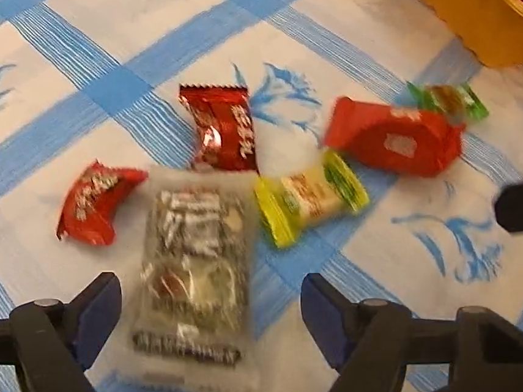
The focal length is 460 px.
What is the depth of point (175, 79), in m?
0.235
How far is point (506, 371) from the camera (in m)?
0.061
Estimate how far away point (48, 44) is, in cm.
24.9
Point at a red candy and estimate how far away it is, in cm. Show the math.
Location: (226, 137)
Endpoints: (197, 132), (252, 123)
Size in pixels = √((252 - 197)² + (132 - 123)²) = 56 px
Physical size ≈ 2.5 cm
Depth = focal length × physical size / size in pixels = 460 × 2.5 / 56 = 20.5 cm
